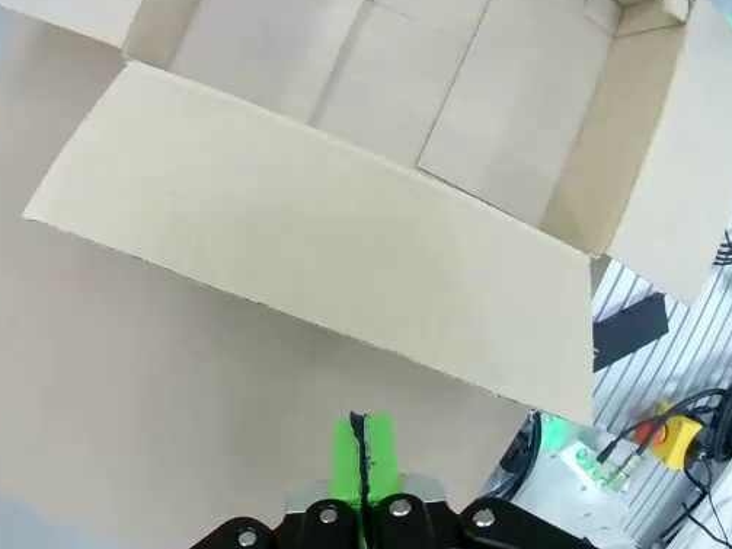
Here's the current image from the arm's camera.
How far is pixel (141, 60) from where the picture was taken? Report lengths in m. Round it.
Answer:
It's 0.32 metres away.
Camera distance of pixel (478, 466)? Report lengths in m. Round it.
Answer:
Roughly 0.50 metres from the viewpoint.
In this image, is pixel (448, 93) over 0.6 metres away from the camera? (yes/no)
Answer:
No
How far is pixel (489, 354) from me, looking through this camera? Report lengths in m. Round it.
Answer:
0.28 metres from the camera.
